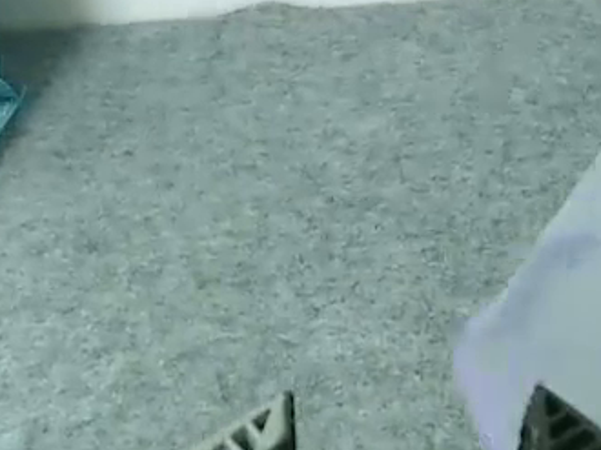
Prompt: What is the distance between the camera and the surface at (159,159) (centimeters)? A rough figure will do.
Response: 42cm

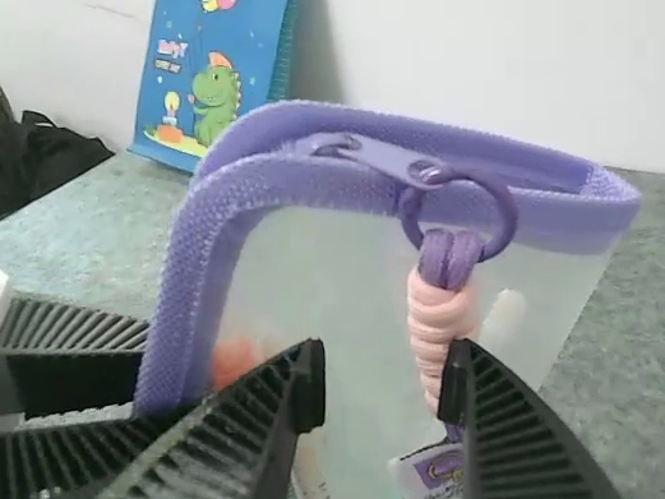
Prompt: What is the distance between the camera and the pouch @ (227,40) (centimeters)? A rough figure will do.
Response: 60cm

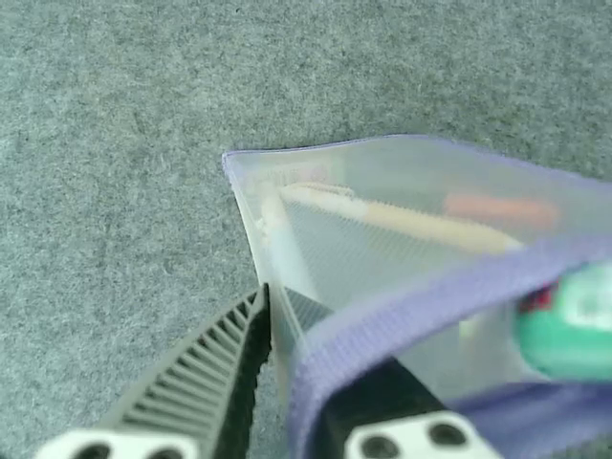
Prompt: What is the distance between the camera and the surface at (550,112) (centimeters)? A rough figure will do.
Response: 30cm

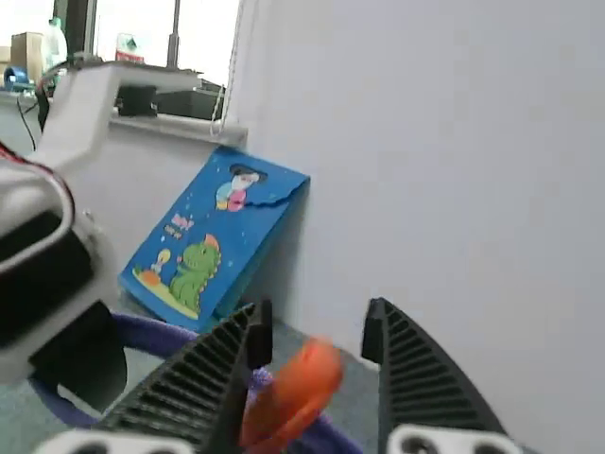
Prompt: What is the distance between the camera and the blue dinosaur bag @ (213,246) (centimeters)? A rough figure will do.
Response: 59cm

